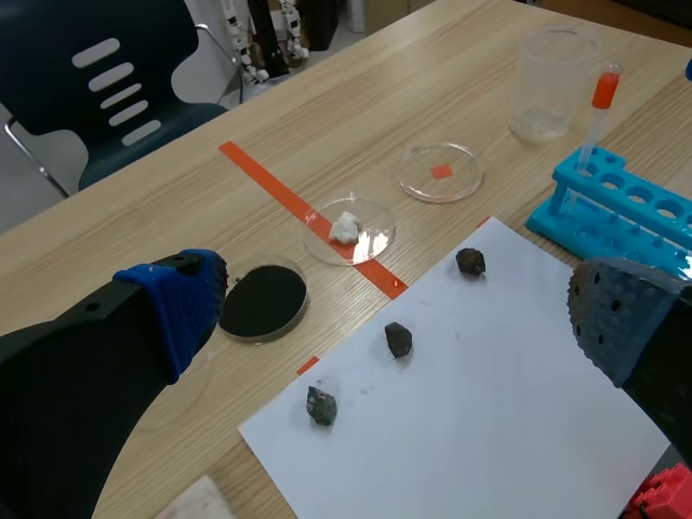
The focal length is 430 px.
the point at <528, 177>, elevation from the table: 0 mm
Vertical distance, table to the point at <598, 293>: 229 mm
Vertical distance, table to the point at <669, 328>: 242 mm
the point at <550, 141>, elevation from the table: 0 mm
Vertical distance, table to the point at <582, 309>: 221 mm
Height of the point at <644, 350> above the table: 234 mm
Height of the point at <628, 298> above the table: 237 mm
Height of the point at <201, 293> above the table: 234 mm
